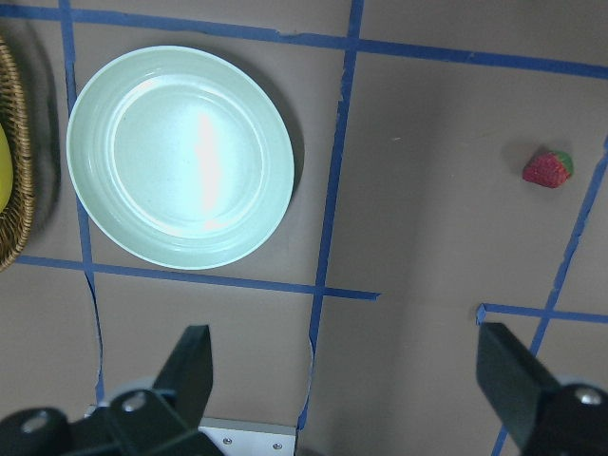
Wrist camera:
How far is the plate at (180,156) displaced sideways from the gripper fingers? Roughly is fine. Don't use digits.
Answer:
thirteen centimetres left
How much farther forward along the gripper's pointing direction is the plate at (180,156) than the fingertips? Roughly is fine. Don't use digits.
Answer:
twenty-five centimetres
